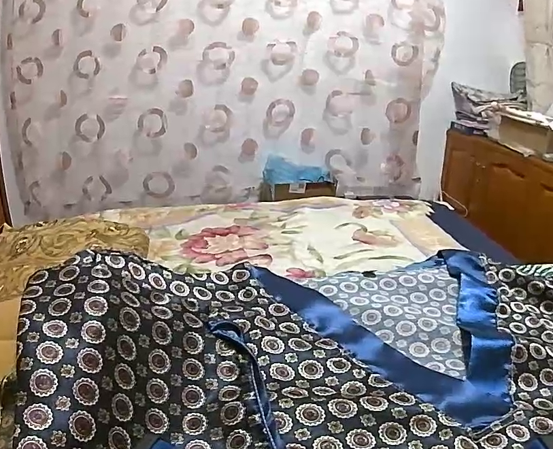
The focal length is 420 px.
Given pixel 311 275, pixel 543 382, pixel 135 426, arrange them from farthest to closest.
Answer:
pixel 311 275 → pixel 543 382 → pixel 135 426

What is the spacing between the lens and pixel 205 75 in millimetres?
1952

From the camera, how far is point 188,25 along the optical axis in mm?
1860

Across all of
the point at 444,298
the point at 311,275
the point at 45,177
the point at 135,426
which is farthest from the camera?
the point at 45,177

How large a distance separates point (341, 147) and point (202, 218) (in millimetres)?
1045

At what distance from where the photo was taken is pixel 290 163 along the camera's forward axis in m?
2.127

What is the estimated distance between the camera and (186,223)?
132.0 cm

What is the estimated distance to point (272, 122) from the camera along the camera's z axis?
81.80 inches

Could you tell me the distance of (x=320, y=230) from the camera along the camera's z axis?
1.253 metres

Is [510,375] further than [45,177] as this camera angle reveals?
No

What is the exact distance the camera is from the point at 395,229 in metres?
1.280

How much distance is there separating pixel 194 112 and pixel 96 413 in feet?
6.382

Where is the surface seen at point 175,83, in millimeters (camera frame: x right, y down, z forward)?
(-499, -701, 1938)

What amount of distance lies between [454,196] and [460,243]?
44.61 inches

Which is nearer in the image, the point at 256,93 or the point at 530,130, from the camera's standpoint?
the point at 530,130

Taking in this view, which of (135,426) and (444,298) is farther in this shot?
(444,298)

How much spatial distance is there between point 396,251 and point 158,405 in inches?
38.65

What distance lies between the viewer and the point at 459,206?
7.093 feet

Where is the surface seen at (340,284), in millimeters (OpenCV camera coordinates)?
(58, 54, 374)

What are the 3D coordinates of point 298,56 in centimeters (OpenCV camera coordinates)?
(7.8, -84.9, 199.9)

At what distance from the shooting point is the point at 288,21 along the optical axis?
6.339ft

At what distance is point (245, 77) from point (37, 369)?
77.76 inches
